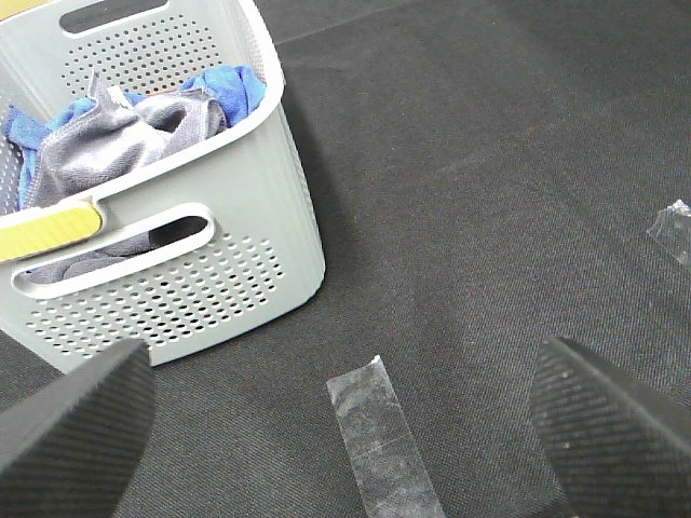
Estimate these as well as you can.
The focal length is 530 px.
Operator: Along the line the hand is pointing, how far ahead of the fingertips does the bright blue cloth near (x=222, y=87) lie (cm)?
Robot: Looks like 43.1 cm.
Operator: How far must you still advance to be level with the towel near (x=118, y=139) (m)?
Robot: Close to 0.324 m.
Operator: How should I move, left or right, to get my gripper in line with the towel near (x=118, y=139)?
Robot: It's left for the towel near (x=118, y=139).
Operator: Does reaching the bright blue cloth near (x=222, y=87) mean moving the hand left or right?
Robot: From what I can see, left.
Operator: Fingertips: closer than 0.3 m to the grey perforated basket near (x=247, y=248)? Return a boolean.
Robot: True
